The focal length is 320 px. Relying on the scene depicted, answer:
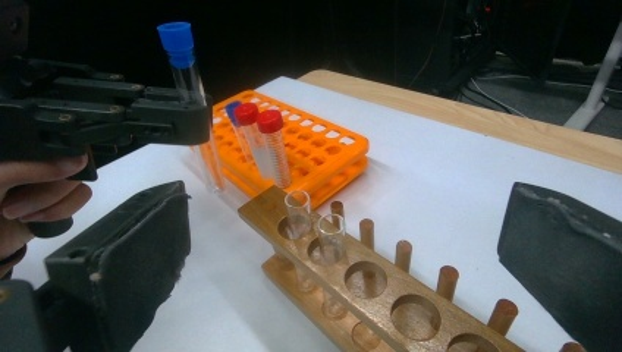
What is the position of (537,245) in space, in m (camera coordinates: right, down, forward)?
(0.052, 0.016, 0.072)

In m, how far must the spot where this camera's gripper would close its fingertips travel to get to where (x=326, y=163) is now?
0.204

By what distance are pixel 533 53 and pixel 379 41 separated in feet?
2.314

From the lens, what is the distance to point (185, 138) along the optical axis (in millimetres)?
177

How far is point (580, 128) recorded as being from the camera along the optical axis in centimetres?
128.0

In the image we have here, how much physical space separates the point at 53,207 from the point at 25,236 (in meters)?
0.038

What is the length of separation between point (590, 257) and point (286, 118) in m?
0.361

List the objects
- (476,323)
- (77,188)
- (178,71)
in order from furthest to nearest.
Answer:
1. (77,188)
2. (178,71)
3. (476,323)

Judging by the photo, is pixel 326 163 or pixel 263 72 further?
pixel 263 72

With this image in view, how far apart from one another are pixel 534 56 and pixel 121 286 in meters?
1.829

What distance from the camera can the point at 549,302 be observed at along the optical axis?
0.071m

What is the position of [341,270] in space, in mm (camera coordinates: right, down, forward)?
(17, 52, 178)

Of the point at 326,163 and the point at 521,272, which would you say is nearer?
the point at 521,272

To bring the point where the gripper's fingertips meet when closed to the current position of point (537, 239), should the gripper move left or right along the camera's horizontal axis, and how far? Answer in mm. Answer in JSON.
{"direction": "right", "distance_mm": 43}

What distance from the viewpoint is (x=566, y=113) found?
140.7 centimetres

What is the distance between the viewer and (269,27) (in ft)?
4.309

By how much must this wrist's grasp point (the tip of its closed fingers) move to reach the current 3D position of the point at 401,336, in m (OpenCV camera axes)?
(0.033, 0.066, 0.034)

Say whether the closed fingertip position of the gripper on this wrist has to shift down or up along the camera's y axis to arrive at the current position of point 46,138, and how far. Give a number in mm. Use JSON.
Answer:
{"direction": "up", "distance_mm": 27}

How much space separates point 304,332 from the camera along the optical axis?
0.789 ft

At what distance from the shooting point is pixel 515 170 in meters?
0.334

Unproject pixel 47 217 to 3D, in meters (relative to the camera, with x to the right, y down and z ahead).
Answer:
(-0.168, 0.026, 0.202)

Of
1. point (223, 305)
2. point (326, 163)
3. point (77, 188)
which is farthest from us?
point (326, 163)

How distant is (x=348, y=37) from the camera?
152.8cm

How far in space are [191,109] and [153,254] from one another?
4.61 inches

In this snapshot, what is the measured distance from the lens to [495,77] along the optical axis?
1748 mm

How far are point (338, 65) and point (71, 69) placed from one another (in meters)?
1.516

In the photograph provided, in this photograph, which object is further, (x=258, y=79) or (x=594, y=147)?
(x=258, y=79)
